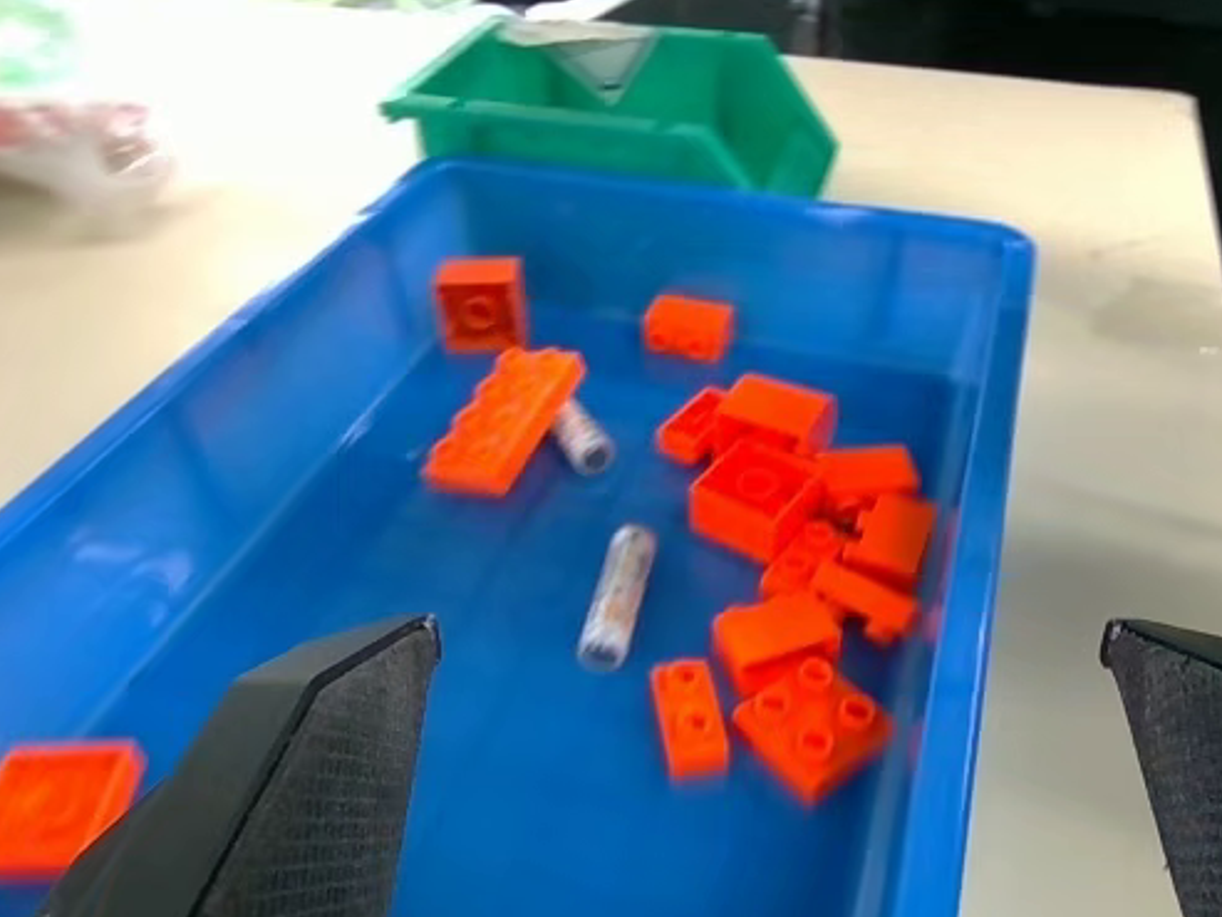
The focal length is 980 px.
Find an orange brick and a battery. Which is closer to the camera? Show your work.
Orange brick: at (680, 685), depth ≈ 23.9 cm
Battery: at (630, 548), depth ≈ 27.1 cm
Comparison: 23.9 < 27.1
Answer: orange brick
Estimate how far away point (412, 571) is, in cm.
28.1
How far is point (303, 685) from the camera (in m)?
0.074
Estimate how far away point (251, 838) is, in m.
0.061
